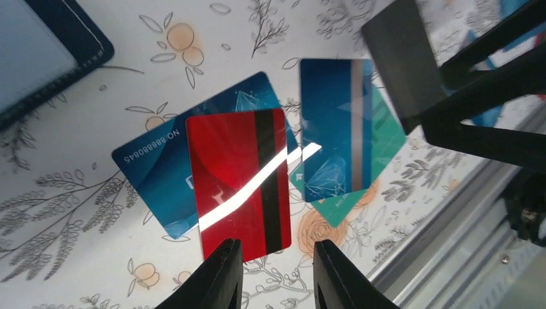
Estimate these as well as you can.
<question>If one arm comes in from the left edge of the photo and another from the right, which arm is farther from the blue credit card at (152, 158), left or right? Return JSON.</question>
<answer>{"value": "right"}</answer>
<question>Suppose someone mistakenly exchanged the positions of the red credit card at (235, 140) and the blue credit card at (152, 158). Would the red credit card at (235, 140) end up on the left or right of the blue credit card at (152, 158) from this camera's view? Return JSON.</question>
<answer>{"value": "left"}</answer>
